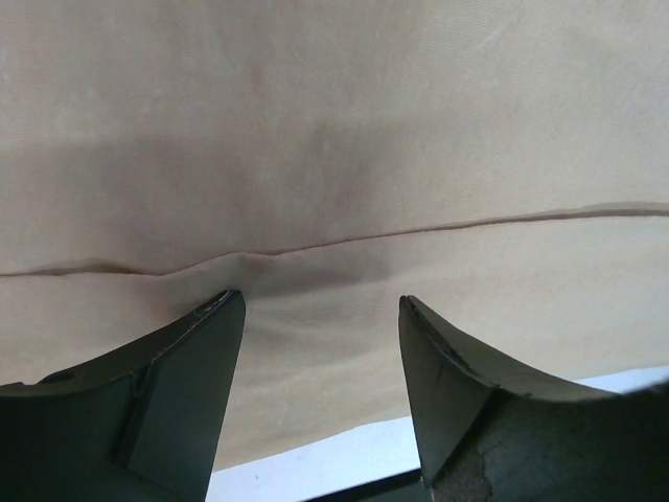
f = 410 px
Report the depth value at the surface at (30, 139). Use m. 0.103 m
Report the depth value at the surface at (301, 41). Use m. 0.109 m
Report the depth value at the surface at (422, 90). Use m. 0.127 m
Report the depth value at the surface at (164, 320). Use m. 0.146 m
